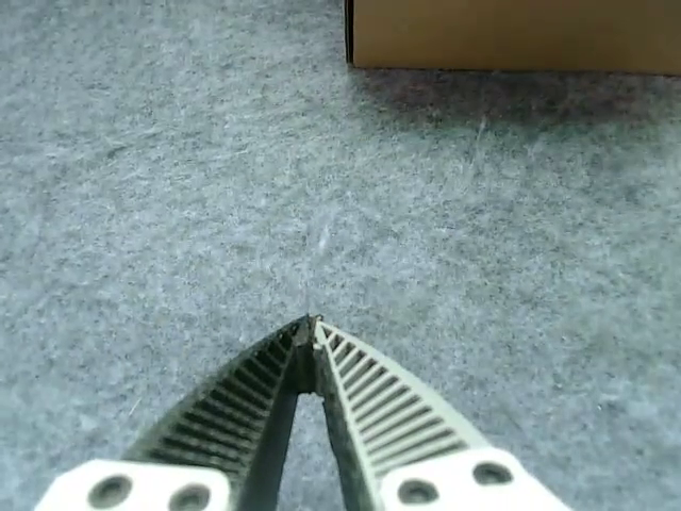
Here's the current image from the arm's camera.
Prompt: If you measured straight from point (x=598, y=300) to point (x=5, y=462) with a ruler, what would you get (centimetres)? Number only.
Response: 20.0

Prompt: If you measured straight from point (x=432, y=235) to point (x=300, y=58) with a ruler, what would you get (centimetres)? Number only.
Response: 9.6

Prompt: If you measured straight from point (x=261, y=200) to point (x=438, y=305) with a ruler, what would you get (centimetres)? Number only.
Response: 7.6

Prompt: depth of point (x=300, y=58)
Use centimetres. Number only.
Response: 20.3

Prompt: Need depth of point (x=598, y=300) from the camera. Use centimetres. Number only.
Response: 16.3

Prompt: So is point (x=261, y=200) further from the camera than 14 cm, would you say?
Response: yes

Prompt: In this picture, how far from the camera is point (x=432, y=235) (centimetres)? Number only.
Response: 17.3

